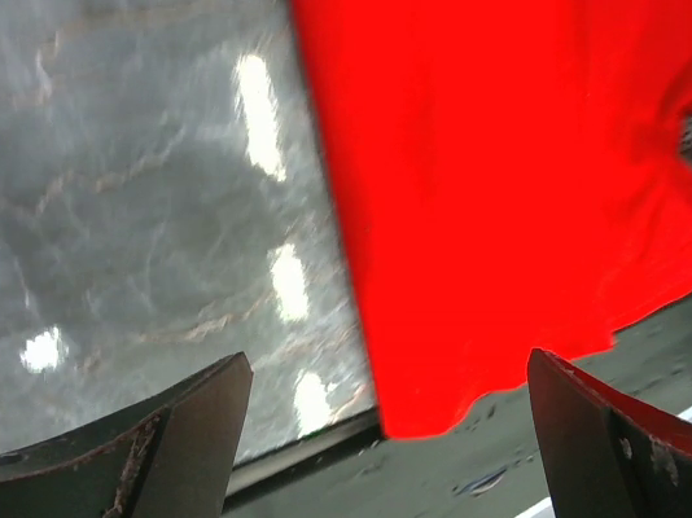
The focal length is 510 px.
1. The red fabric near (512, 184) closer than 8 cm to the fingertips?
no
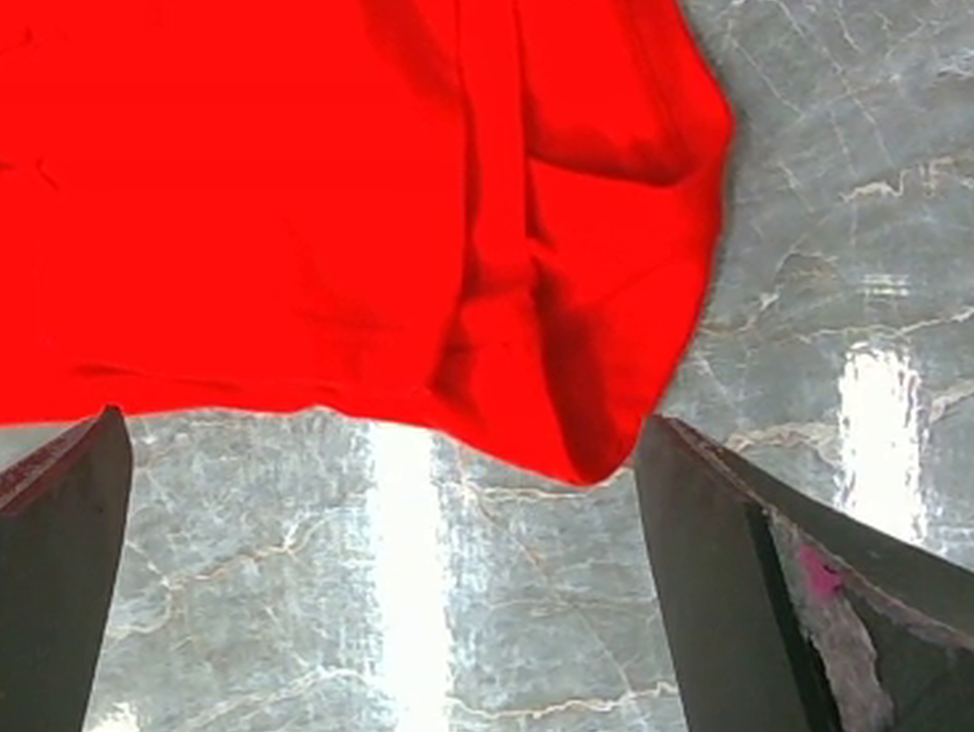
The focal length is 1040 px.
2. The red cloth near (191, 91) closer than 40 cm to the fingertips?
yes
